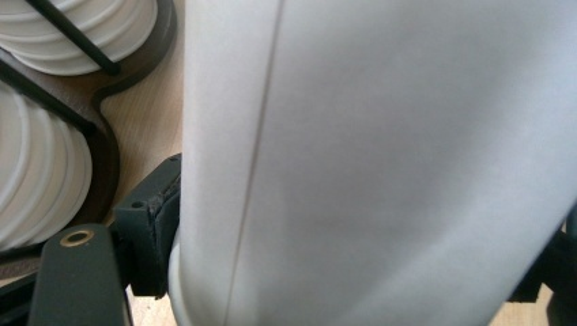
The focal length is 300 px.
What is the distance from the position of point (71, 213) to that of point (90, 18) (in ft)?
0.312

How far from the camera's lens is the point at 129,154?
17.1 cm

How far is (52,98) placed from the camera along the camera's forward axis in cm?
12.9

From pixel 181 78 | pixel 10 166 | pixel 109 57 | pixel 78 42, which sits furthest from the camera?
pixel 181 78

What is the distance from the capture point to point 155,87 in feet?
0.595

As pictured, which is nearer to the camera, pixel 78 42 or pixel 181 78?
pixel 78 42

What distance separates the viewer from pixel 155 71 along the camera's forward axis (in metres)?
0.184

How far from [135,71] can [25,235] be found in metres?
0.100

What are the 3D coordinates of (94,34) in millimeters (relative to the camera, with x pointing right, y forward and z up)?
(-97, 146, 64)

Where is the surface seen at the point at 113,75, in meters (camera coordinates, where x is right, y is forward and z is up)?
(-0.101, 0.169, 0.051)

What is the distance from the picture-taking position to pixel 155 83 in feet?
0.597

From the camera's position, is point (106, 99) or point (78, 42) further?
point (106, 99)

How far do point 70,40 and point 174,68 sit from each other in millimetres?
57

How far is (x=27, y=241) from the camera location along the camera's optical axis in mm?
132

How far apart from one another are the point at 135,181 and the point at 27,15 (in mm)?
88

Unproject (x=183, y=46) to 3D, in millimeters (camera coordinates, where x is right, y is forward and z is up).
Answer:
(-68, 189, 75)

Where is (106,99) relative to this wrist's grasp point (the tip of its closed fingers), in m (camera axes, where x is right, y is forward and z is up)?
(-0.119, 0.063, 0.046)

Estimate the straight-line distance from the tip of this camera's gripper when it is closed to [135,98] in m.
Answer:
0.131

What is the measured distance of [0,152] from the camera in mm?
103

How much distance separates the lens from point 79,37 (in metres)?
0.138

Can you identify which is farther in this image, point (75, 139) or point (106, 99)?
point (106, 99)

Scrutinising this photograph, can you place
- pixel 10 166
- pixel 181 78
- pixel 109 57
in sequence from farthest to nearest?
pixel 181 78, pixel 109 57, pixel 10 166

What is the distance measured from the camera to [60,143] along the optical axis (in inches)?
5.21
